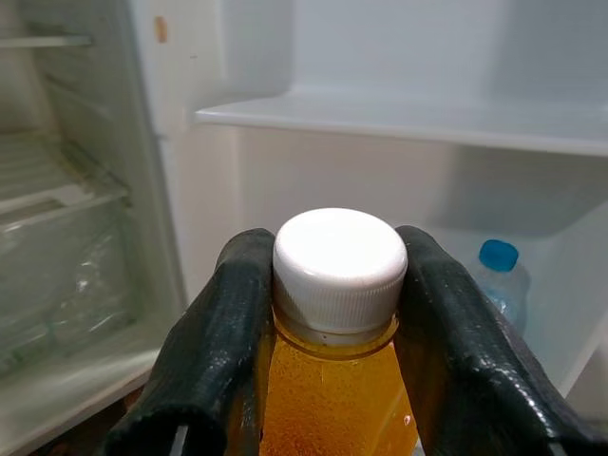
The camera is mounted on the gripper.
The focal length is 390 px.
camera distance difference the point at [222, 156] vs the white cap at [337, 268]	0.248 metres
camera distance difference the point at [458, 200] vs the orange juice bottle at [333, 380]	0.244 metres
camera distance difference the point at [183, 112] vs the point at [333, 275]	0.210 metres
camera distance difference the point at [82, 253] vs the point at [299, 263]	0.426 metres
